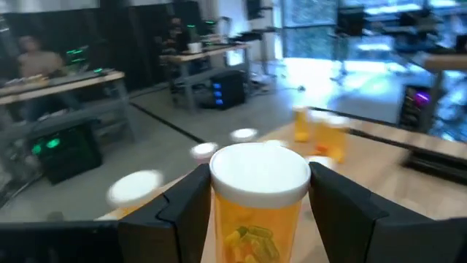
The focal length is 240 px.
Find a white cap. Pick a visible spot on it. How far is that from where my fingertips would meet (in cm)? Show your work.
Where the fingertips would meet: pixel (257, 175), depth ≈ 11.0 cm
White cap: pixel (260, 171), depth ≈ 9.6 cm
Ahead = object depth − fingertip depth = 9.6 − 11.0 = -1.4 cm
Right of the fingertips ≈ 0.0 cm
Down from the fingertips ≈ -0.4 cm
Straight-line distance = √(ahead² + right² + down²) = √((-1.4)² + 0.0² + (-0.4)²) = 1.5 cm
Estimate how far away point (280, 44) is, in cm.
517.1
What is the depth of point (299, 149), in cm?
36.7
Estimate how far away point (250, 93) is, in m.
3.863
